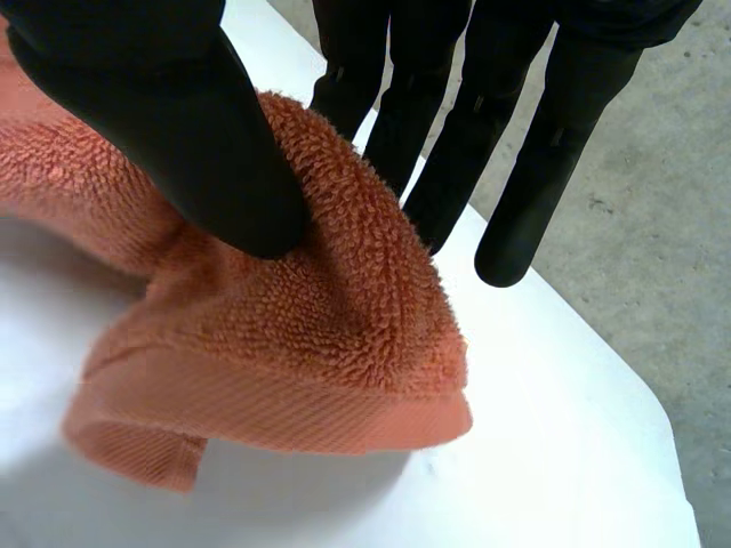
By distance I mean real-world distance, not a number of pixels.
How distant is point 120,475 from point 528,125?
52.7 centimetres

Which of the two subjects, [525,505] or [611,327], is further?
[611,327]

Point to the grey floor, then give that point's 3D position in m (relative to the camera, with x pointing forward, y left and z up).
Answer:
(640, 263), at (0.514, -0.321, 0.008)

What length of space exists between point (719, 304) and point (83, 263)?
23.38 inches

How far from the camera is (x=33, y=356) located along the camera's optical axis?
0.149 meters

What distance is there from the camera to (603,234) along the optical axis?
0.523 meters

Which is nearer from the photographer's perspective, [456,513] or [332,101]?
[332,101]

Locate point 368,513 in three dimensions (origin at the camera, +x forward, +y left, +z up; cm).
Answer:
(18.9, -0.3, -10.3)

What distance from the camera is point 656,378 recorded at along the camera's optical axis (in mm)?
541

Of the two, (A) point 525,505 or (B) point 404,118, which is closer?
(B) point 404,118

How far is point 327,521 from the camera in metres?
0.175

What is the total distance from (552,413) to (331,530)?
0.769 feet

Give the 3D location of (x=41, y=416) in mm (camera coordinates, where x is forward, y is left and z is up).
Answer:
(140, 100, -46)

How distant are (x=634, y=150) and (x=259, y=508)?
512mm

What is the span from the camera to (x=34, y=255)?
0.167 metres

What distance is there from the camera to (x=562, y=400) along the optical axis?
1.217 feet

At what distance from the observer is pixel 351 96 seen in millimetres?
148

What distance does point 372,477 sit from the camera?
0.663ft
